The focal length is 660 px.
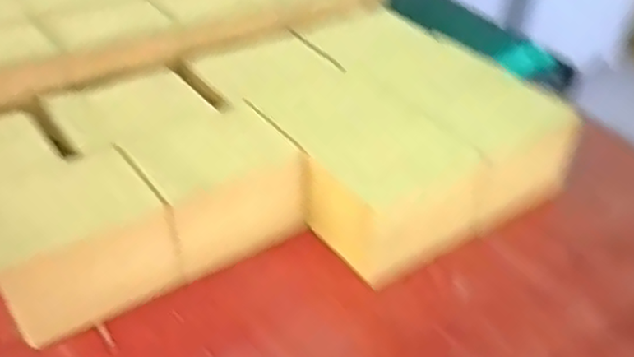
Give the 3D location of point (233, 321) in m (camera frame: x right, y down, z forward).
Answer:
(-0.082, 0.140, 0.641)

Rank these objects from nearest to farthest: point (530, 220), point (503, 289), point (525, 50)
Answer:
point (503, 289), point (530, 220), point (525, 50)

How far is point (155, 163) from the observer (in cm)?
70.1

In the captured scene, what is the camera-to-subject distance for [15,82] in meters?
0.78

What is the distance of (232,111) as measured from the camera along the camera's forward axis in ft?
2.51

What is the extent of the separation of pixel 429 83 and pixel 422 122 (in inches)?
4.31

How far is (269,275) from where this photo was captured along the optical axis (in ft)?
2.23

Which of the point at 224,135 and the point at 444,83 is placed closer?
the point at 224,135

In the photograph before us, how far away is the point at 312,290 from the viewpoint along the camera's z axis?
26.29 inches

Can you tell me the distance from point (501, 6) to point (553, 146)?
1460 millimetres

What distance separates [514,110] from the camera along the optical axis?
2.725ft

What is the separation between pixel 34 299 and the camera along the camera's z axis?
1.960 feet

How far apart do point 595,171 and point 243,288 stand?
1.618 ft

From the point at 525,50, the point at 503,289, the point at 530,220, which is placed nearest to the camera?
the point at 503,289

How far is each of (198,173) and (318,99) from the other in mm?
177

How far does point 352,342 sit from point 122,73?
0.45m

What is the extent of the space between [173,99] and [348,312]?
319 millimetres

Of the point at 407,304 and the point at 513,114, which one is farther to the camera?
the point at 513,114

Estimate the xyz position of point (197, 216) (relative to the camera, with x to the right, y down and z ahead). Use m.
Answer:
(-0.127, 0.041, 0.695)

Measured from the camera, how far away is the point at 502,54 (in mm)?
1364

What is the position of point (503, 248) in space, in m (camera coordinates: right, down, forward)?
(0.213, 0.079, 0.755)

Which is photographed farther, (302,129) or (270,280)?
(302,129)

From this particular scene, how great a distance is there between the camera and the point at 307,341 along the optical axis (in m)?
0.63
